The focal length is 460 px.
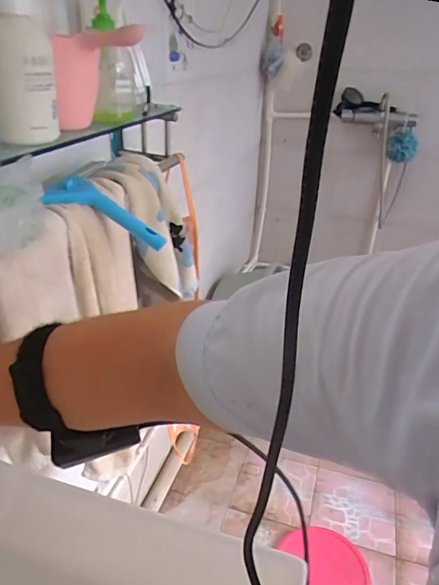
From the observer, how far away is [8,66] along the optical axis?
46.5 centimetres

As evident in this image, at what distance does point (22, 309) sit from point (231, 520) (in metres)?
1.093

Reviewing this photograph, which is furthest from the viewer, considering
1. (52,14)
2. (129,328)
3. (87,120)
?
(52,14)

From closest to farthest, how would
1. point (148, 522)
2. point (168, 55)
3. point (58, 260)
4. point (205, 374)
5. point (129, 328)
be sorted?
point (205, 374) < point (129, 328) < point (148, 522) < point (58, 260) < point (168, 55)

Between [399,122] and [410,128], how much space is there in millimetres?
50

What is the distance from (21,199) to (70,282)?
0.449ft

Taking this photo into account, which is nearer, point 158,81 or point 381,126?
point 158,81

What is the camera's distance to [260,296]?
0.861ft

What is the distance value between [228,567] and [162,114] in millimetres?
671

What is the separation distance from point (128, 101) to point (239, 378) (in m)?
0.536

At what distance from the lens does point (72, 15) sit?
68.2cm

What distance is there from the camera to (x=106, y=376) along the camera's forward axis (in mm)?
296

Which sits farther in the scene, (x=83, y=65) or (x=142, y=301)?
(x=142, y=301)

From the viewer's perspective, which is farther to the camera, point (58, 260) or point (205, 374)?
point (58, 260)

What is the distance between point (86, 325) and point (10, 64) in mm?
317

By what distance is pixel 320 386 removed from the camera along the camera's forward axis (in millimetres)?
218

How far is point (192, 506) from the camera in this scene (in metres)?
1.399

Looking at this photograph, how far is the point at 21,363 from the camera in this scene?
1.008 feet

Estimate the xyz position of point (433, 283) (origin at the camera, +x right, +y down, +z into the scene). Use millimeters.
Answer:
(91, -4, 194)

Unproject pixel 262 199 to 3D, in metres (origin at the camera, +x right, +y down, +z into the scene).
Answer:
(0.193, -0.416, 2.037)

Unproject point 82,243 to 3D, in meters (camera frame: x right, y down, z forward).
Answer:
(-0.171, -0.062, 0.571)

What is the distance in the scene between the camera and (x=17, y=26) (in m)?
0.448

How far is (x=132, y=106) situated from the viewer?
2.177 ft
